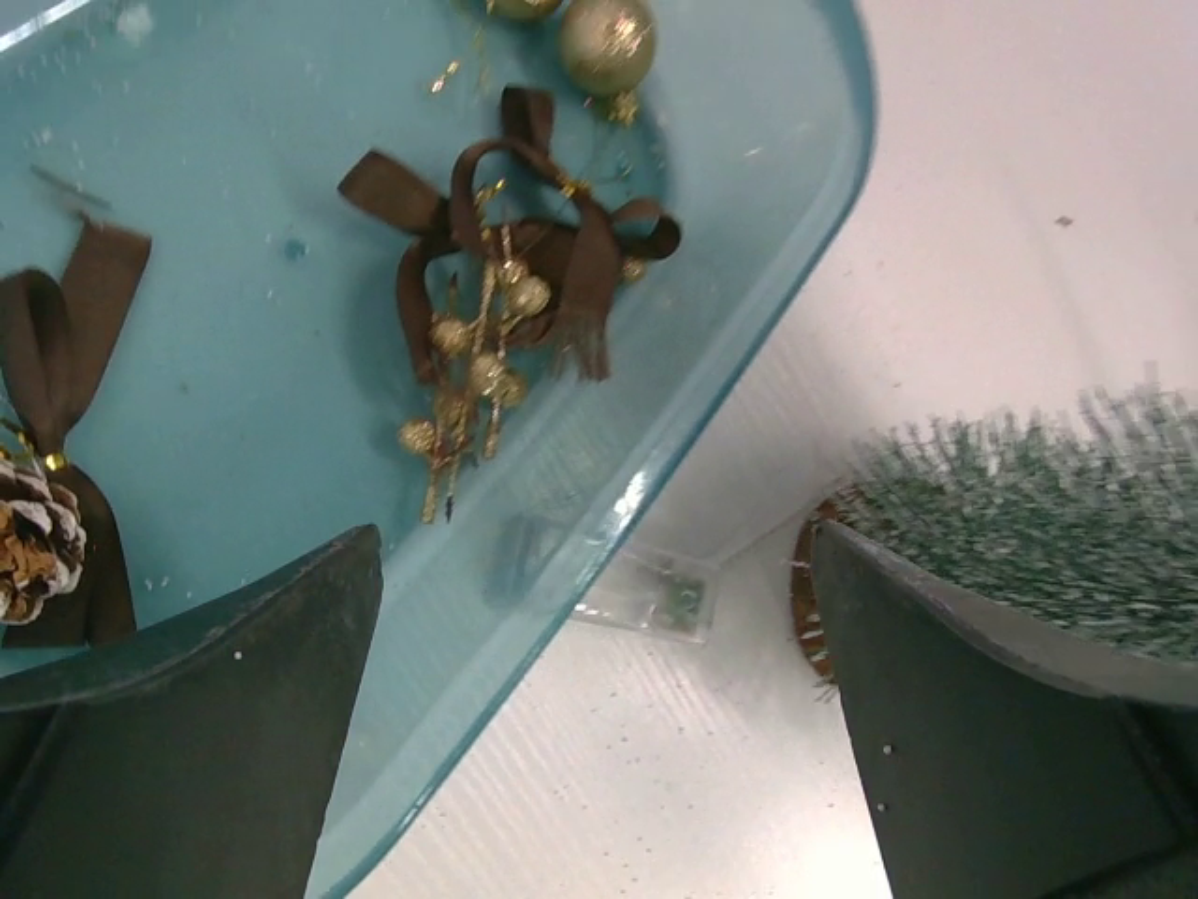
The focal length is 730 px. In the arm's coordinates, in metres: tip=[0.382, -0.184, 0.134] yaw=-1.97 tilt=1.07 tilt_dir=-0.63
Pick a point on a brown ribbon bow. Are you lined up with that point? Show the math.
Brown ribbon bow: at (60, 328)
Where the gripper would land if lowered vertically: (472, 551)
Error right in the picture ≈ -0.125 m
Error up in the picture ≈ 0.064 m
Picture right, in the arm's axes = (cos(yaw), sin(yaw)) = (cos(-1.97), sin(-1.97)) = (-0.389, -0.921)
Picture up, in the arm's axes = (-sin(yaw), cos(yaw)) = (0.921, -0.389)
Move = error right · picture right + error up · picture up = -0.125 · (-0.389, -0.921) + 0.064 · (0.921, -0.389) = (0.108, 0.090) m
Target = tip + move = (0.382, -0.184) + (0.108, 0.090) = (0.490, -0.094) m
Length of the move = √(0.108² + 0.090²) = 0.141 m
Lined up (within 0.02 m)? 0.141 ≥ 0.02, so no
